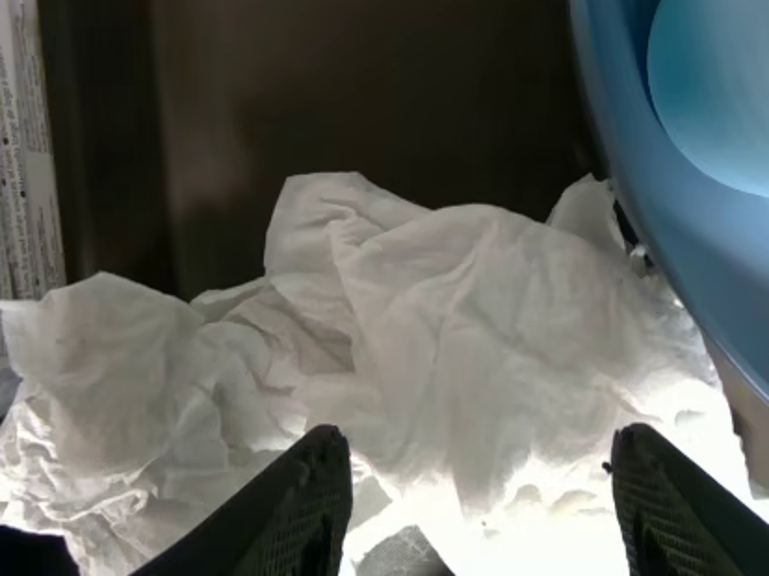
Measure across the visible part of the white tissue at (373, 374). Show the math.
Physical size ≈ 11.5 cm
Edge pixels: (19, 374), (716, 374)
Apparent size = 716 - 19 = 697 px
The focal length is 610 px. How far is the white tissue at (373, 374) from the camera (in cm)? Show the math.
Depth = focal length × physical size / apparent size = 610 × 11.5 / 697 = 10.1 cm
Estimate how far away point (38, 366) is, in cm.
9.1
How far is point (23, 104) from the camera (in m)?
0.102
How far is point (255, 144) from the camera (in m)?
0.129
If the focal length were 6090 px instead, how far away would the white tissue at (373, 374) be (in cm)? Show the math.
Depth = focal length × physical size / apparent size = 6090 × 11.5 / 697 = 100.5 cm
